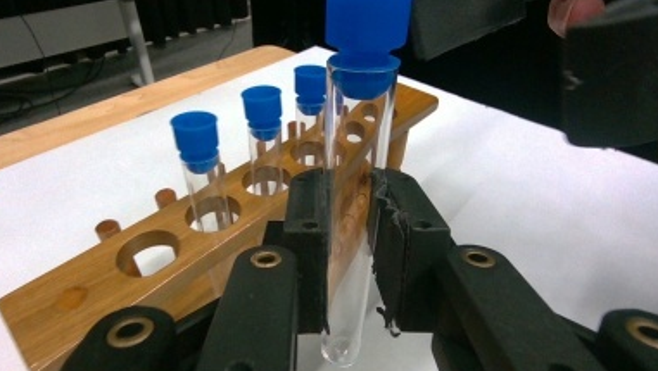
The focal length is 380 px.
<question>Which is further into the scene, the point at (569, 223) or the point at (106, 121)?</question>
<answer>point at (106, 121)</answer>
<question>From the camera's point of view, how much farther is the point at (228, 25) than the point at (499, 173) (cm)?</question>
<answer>208.0</answer>
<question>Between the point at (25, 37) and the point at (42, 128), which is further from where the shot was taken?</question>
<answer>point at (25, 37)</answer>
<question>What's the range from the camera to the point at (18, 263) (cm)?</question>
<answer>22.7</answer>
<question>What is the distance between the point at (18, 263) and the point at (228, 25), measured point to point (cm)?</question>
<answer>248.3</answer>
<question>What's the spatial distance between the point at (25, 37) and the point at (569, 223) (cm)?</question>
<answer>175.3</answer>
